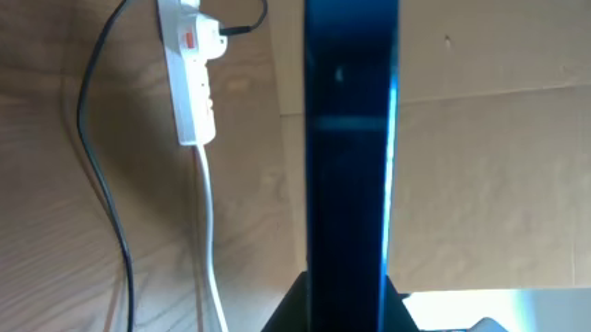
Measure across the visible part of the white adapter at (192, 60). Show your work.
Real span ≈ 6.2 cm
Edge pixels: (167, 64), (221, 56)
Apparent span = √((221 − 167)² + (64 − 56)²) = 55 px
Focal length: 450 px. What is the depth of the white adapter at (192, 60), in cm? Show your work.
Depth = focal length × real span ÷ apparent span = 450 × 6.2 ÷ 55 = 50.7 cm
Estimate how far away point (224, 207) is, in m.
0.65
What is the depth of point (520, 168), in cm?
89.3
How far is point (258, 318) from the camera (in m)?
0.74
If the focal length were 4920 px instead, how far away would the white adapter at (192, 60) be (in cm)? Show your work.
Depth = focal length × real span ÷ apparent span = 4920 × 6.2 ÷ 55 = 554.6 cm
